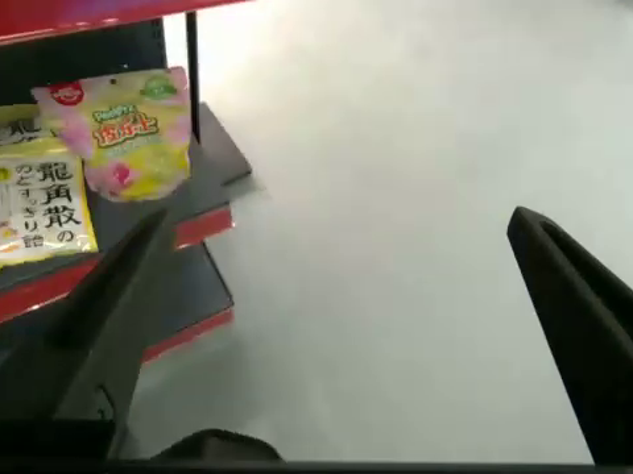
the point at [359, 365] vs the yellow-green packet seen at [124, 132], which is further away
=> point at [359, 365]
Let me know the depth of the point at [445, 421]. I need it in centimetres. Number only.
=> 115.3
